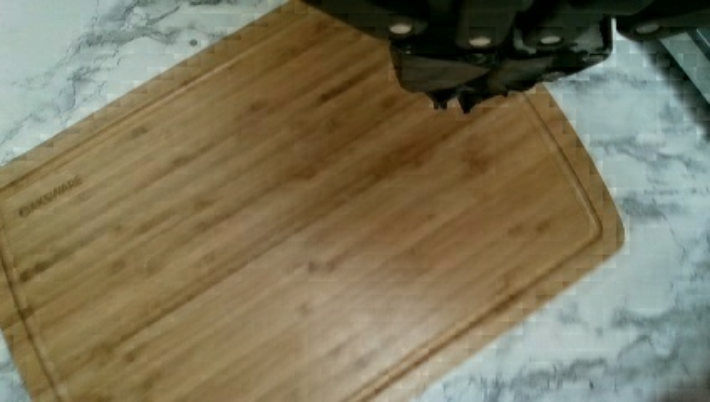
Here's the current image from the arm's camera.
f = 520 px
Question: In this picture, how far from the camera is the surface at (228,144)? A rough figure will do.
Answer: 0.39 meters

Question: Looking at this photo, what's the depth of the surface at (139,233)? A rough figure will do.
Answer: 0.37 meters

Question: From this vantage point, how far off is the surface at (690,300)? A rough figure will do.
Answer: 0.38 meters

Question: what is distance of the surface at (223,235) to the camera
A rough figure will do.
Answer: 0.37 meters

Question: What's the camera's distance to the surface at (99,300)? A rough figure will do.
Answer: 0.36 meters

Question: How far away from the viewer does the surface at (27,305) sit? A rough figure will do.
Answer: 0.36 meters

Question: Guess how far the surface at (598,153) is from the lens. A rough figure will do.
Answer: 0.40 meters

